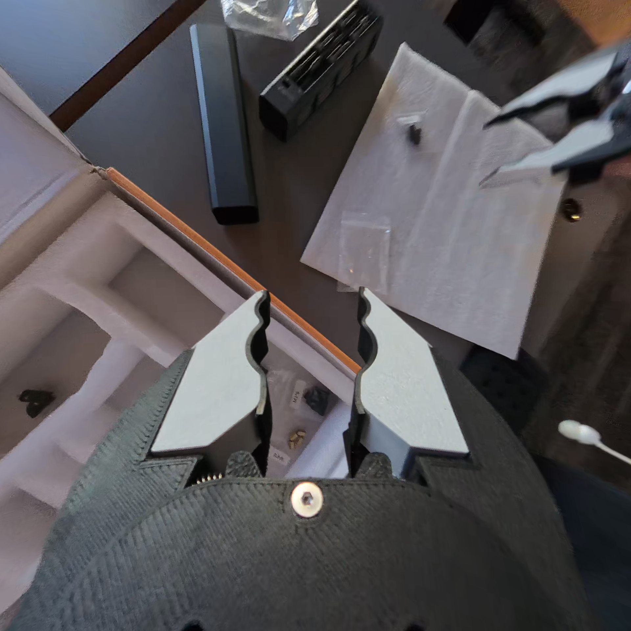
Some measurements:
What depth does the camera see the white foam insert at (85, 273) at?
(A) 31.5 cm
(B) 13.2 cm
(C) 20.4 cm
C
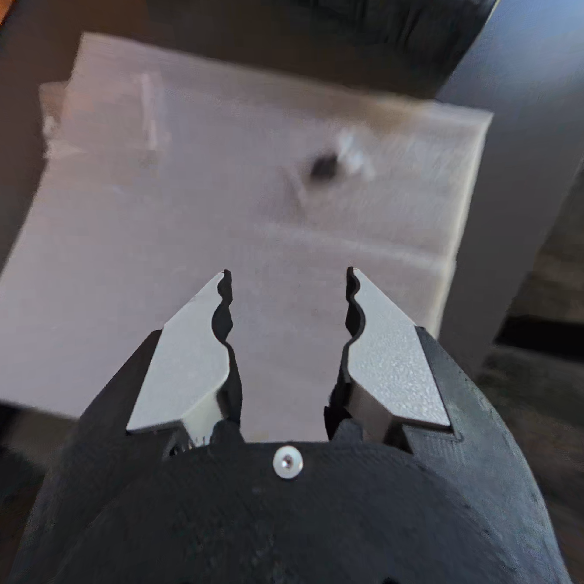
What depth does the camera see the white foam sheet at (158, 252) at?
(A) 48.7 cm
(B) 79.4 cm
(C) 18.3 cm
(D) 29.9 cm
C
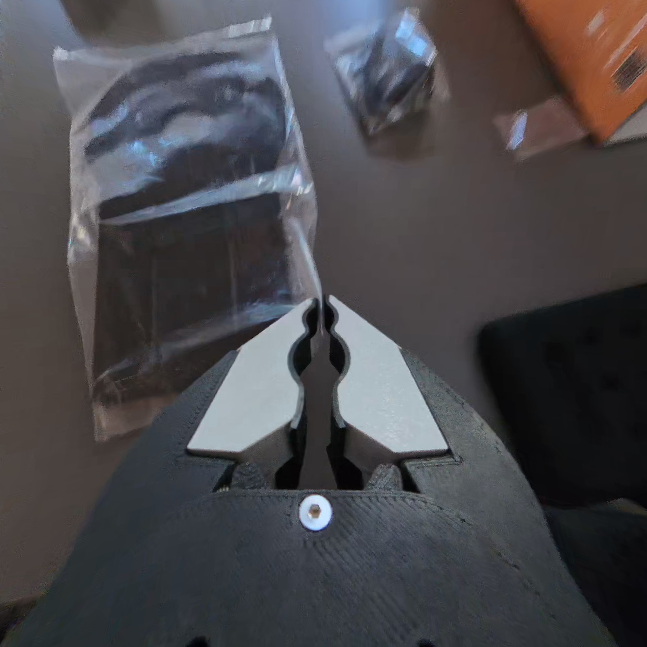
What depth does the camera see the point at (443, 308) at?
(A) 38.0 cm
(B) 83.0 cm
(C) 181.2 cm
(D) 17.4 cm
D
